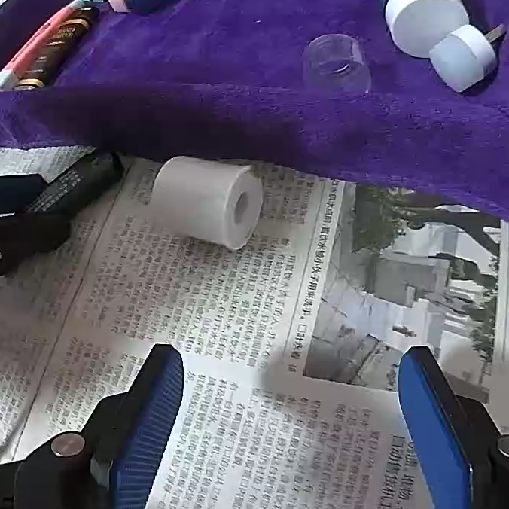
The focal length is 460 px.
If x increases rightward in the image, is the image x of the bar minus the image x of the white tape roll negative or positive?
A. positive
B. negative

B

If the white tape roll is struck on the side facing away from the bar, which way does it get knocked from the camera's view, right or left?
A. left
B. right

A

